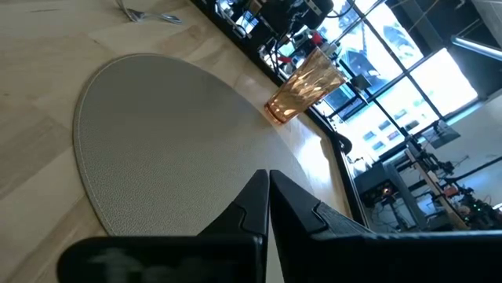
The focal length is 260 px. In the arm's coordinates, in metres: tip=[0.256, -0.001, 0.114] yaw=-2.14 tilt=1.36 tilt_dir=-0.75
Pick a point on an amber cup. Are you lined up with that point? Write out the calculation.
Amber cup: pixel (316, 79)
Where the gripper would land if it went straight down: below the image
Error right in the image ≈ 0.156 m
Error up in the image ≈ 0.376 m
Image right, in the arm's axes = (cos(yaw), sin(yaw)) = (cos(-2.14), sin(-2.14)) = (-0.539, -0.842)
Image up, in the arm's axes = (-sin(yaw), cos(yaw)) = (0.842, -0.539)
Move = error right × image right + error up × image up = 0.156 × (-0.539, -0.842) + 0.376 × (0.842, -0.539) = (0.233, -0.334) m
New position = tip + move = (0.256, -0.001) + (0.233, -0.334) = (0.489, -0.335) m
Length of the move = √(0.233² + (-0.334)²) = 0.407 m
Lined up (within 0.02 m)? 0.407 ≥ 0.02, so no
